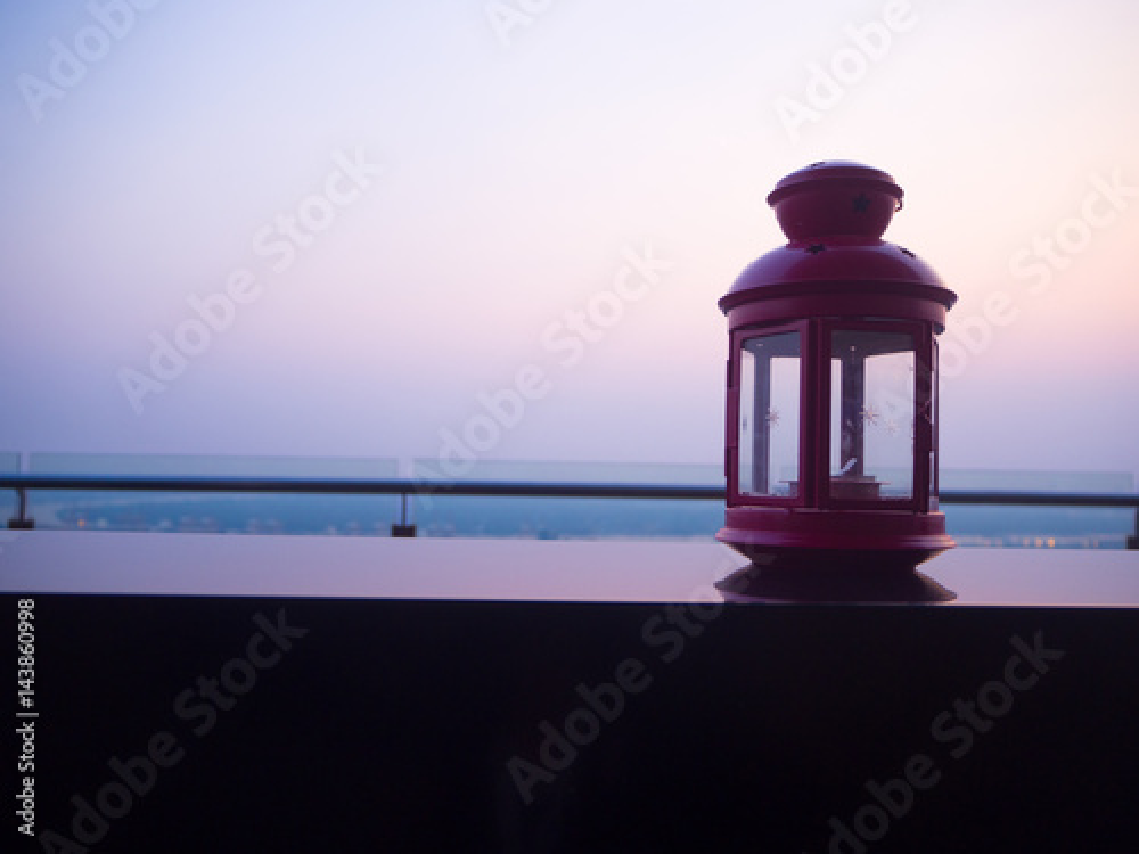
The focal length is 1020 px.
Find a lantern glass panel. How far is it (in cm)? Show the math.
Location: (871, 415)
Endpoints: (871, 499), (873, 331)
Span in pixels = √((873 − 871)² + (499 − 331)²) = 168 px
Real span ≈ 9.3 cm
Distance from the camera = focal length × real span ÷ span in pixels = 1020 × 9.3 ÷ 168 = 56.5 cm
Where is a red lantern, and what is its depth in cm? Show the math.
Location: (832, 383)
Endpoints: (832, 565), (837, 160)
Span in pixels = √((837 − 832)² + (565 − 160)²) = 405 px
Real span ≈ 20.9 cm
Distance from the camera = focal length × real span ÷ span in pixels = 1020 × 20.9 ÷ 405 = 52.6 cm
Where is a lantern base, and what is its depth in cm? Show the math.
Location: (834, 538)
Endpoints: (716, 536), (953, 543)
Span in pixels = √((953 − 716)² + (543 − 536)²) = 237 px
Real span ≈ 11.5 cm
Distance from the camera = focal length × real span ÷ span in pixels = 1020 × 11.5 ÷ 237 = 49.5 cm
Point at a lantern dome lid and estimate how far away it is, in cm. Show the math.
Location: (837, 240)
Endpoints: (736, 278), (928, 265)
Span in pixels = √((928 − 736)² + (278 − 265)²) = 192 px
Real span ≈ 10.2 cm
Distance from the camera = focal length × real span ÷ span in pixels = 1020 × 10.2 ÷ 192 = 54.2 cm
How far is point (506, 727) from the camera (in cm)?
40.0
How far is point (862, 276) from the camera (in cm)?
50.8
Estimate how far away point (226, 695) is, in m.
0.391
